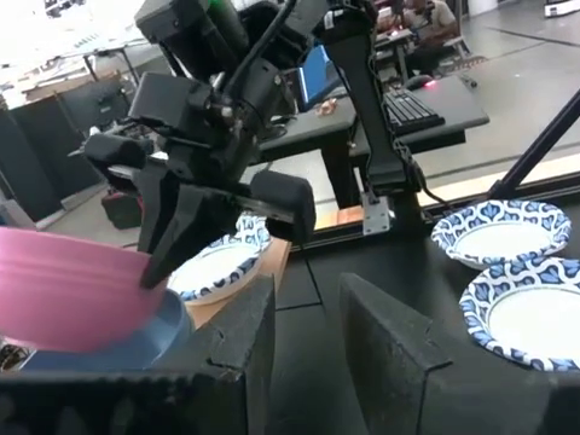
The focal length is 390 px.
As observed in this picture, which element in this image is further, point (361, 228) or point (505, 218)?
point (361, 228)

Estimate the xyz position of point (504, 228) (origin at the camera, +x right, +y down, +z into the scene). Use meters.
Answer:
(0.340, 0.019, 0.635)

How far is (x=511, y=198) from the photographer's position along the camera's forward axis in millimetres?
711

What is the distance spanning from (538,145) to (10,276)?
2.361ft

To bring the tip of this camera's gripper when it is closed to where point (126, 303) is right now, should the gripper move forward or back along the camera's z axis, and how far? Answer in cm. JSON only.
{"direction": "forward", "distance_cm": 15.1}

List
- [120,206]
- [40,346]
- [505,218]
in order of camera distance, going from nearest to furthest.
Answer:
1. [40,346]
2. [505,218]
3. [120,206]

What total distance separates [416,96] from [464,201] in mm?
722

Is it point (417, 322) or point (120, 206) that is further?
point (120, 206)

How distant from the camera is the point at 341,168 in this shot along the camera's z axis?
1137mm

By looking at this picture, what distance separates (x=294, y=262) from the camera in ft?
2.557

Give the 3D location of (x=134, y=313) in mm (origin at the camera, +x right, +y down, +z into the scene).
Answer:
(-109, 68, 269)

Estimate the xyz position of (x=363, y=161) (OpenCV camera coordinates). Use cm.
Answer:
(20.0, -15.4, 109.1)

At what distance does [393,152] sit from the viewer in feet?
2.157

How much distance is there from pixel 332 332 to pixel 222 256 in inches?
7.72

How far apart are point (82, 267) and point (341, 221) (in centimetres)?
67.2

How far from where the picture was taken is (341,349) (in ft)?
1.782

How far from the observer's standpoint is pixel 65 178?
4.936 metres

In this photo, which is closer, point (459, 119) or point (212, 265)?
point (212, 265)

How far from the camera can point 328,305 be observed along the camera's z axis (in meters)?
0.634

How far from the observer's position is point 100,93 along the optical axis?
13.894 ft

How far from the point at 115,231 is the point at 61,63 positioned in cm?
243.1

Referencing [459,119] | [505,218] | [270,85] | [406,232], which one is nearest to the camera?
[270,85]

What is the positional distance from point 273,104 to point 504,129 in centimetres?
339.6

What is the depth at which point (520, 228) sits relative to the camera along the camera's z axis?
620 millimetres

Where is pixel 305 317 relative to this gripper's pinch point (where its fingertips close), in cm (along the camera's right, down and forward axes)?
(1.8, 13.9, 51.6)

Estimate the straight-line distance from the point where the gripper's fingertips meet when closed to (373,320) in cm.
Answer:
3.3

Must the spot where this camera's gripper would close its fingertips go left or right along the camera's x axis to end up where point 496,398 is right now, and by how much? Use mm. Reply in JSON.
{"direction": "right", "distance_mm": 18}
